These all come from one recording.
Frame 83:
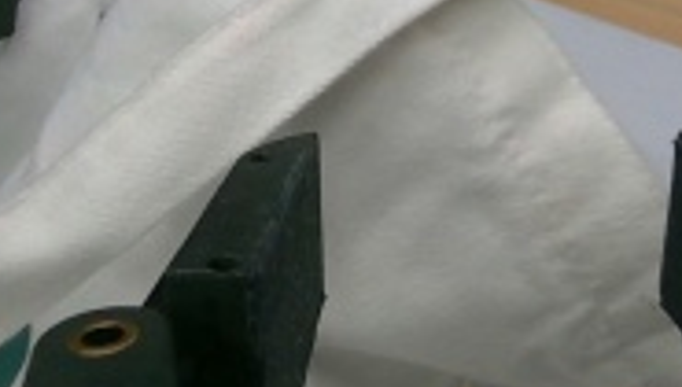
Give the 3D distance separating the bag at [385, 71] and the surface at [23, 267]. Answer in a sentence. It's about 8cm.
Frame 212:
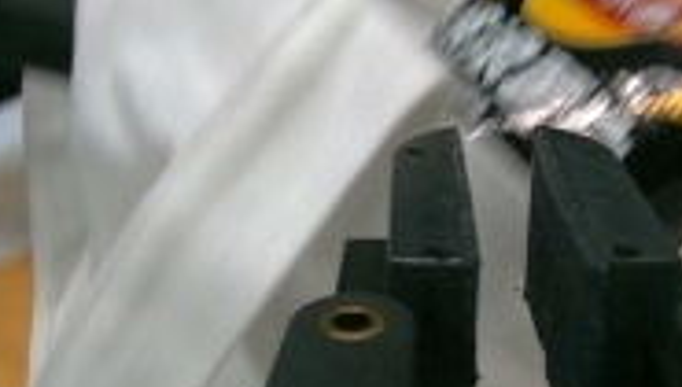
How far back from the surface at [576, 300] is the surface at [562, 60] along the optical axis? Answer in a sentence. The gap is 15cm.
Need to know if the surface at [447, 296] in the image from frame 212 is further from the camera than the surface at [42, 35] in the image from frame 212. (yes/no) No
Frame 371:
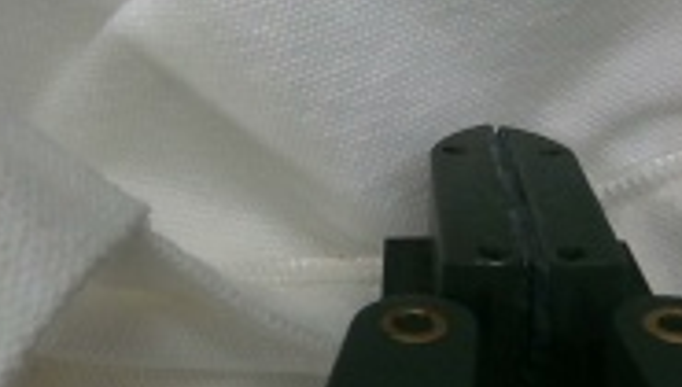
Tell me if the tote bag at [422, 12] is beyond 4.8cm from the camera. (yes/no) Yes
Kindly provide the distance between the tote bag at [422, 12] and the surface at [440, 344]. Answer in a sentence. My estimate is 6cm.
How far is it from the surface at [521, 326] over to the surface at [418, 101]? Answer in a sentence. They're about 5cm apart.
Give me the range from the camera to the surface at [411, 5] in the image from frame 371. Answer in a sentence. Its depth is about 11cm.
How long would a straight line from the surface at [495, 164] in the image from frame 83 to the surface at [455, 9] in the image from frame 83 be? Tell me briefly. Somewhere around 3cm.
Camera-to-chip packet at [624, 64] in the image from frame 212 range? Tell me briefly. 21cm or so.
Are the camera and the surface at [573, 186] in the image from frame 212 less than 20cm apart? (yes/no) Yes
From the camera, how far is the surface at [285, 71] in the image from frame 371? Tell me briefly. Depth: 11cm.
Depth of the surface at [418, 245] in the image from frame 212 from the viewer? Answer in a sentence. It's roughly 8cm from the lens.
